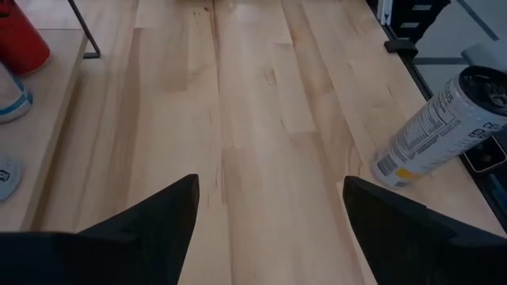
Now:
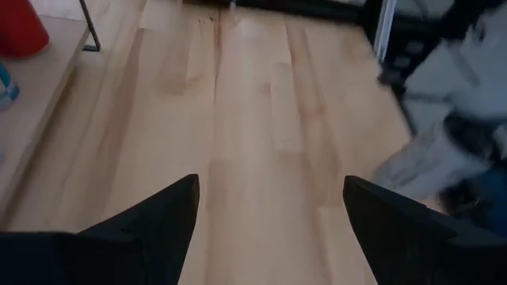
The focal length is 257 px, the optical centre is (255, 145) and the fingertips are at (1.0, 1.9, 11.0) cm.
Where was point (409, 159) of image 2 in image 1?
[426, 124]
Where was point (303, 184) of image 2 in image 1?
[317, 163]
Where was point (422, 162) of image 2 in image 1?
[440, 125]
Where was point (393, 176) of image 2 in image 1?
[409, 144]
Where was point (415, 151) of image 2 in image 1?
[431, 114]
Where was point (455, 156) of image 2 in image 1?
[475, 114]
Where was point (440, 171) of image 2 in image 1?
[459, 132]
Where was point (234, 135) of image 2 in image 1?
[243, 124]
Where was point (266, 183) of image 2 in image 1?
[280, 167]
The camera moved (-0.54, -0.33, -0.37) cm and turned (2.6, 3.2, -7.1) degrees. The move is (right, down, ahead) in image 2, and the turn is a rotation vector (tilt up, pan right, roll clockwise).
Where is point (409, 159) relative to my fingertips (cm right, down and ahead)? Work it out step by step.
Match in image 1: (426, 124)
Lens distortion: small
Without the rotation = (426, 124) rotated by (-2.6, -3.2, 7.1) degrees = (406, 156)
Shift in x = 406 - 409 = -3 px, too small to triangulate
Estimated depth ≈ 25.8 cm
Right of the camera ≈ 15.7 cm
Down from the camera ≈ 1.5 cm
Offset = (right, down, depth) - fingertips = (15.7, 1.5, 25.8) - (1.0, 1.9, 11.0) = (14.7, -0.4, 14.8) cm
Between the fingers? no
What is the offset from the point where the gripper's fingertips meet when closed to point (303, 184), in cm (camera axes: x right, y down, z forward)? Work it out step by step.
Match in image 1: (317, 163)
Lens distortion: small
Without the rotation = (317, 163) rotated by (-2.6, -3.2, 7.1) degrees = (299, 181)
Shift in x = 299 - 303 = -4 px, too small to triangulate
Estimated depth ≈ 34.5 cm
Right of the camera = (x - centre x) * depth / focal length = (303 - 255) * 34.5 / 257 = 6.4 cm
Down from the camera = (y - centre y) * depth / focal length = (184 - 145) * 34.5 / 257 = 5.2 cm
Offset = (right, down, depth) - fingertips = (6.4, 5.2, 34.5) - (1.0, 1.9, 11.0) = (5.4, 3.3, 23.5) cm
Between the fingers? no
